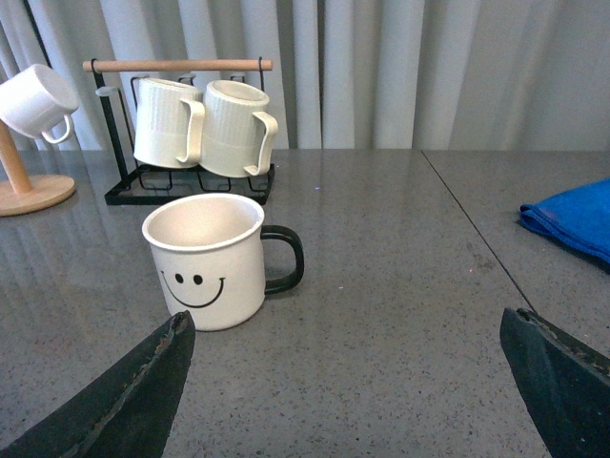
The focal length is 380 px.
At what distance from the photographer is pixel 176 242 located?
0.329 m

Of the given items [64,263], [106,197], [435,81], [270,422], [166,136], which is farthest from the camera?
[435,81]

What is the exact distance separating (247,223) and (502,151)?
598 millimetres

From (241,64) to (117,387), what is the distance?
483 mm

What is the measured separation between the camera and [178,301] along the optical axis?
295 mm

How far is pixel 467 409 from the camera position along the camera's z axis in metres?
0.252

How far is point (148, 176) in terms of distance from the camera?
23.77 inches

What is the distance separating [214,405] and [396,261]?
229 millimetres

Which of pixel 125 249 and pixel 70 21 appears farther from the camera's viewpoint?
pixel 70 21

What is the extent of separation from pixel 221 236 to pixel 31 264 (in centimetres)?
21.9

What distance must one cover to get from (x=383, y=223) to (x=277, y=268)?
15.5cm

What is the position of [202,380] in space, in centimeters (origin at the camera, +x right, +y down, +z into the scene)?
(-7.5, 10.6, 27.4)

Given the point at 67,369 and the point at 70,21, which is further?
the point at 70,21

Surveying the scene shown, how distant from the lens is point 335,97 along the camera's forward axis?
694mm

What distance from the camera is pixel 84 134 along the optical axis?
0.733 m

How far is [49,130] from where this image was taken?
50.4 centimetres

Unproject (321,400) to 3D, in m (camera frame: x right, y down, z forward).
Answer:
(0.011, 0.114, 0.259)

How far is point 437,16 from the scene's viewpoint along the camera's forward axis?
2.067 ft

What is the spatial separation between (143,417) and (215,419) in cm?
19.4

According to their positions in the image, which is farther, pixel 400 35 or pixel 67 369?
pixel 400 35

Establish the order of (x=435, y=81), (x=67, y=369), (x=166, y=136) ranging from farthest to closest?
(x=435, y=81) → (x=166, y=136) → (x=67, y=369)

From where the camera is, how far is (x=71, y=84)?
677 millimetres

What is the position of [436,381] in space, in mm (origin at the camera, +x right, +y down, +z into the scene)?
(94, 106, 271)
